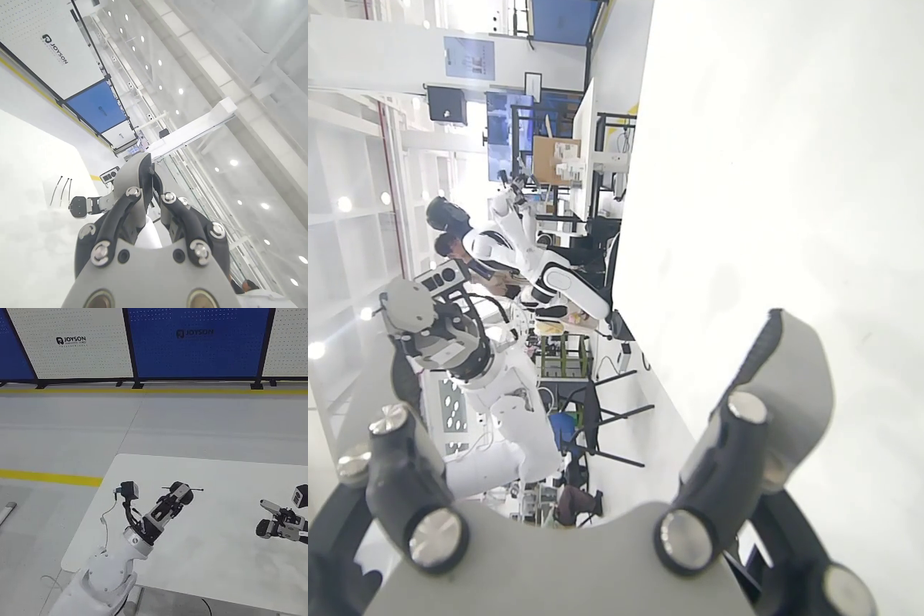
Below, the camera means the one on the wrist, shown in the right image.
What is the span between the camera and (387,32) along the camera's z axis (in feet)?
10.563

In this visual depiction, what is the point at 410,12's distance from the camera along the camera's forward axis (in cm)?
428.7

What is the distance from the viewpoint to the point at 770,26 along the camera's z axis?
26.0cm

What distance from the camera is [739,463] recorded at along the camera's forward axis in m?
0.070

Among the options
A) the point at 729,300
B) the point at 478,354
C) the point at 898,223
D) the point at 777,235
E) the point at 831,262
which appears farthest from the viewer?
the point at 478,354

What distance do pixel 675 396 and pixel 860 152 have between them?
1.093 feet

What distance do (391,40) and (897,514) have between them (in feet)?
16.250

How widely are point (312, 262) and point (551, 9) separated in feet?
12.646

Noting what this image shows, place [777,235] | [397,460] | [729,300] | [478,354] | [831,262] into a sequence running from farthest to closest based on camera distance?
[478,354], [729,300], [777,235], [831,262], [397,460]

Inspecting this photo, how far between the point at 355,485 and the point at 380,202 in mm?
5337

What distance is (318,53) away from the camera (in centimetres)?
301.3

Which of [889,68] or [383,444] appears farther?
[889,68]

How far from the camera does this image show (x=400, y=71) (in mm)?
3256

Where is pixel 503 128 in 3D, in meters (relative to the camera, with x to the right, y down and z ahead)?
(-1.437, -2.258, 3.927)

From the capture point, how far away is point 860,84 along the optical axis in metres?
0.190

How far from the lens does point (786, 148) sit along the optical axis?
24.4 cm

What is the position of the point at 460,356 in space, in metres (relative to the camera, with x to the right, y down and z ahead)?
(-0.183, 0.057, 0.357)

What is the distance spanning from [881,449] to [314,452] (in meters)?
4.377

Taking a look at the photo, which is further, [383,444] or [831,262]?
[831,262]

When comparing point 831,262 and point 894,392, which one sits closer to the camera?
point 894,392

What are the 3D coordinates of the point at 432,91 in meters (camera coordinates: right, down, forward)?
(-2.141, -2.516, 3.550)

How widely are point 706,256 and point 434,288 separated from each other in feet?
1.097

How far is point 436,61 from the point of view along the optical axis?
337.3 centimetres
